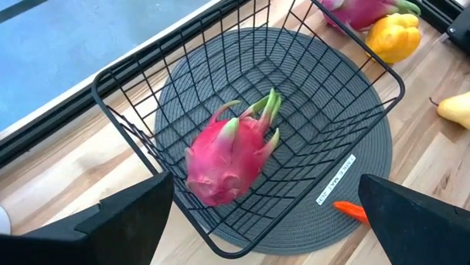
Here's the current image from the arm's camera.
Query: Is the pink dragon fruit at (229, 152) leftward or rightward of the gripper?
Result: Left.
Query: distance from fingertips to the basket at (263, 47), in centimetres?
Result: 37.5 cm.
Query: what's the forward distance to the pink dragon fruit at (229, 152) from the fingertips along the gripper's axis
Give it in centimetres.
Result: 15.8 cm.
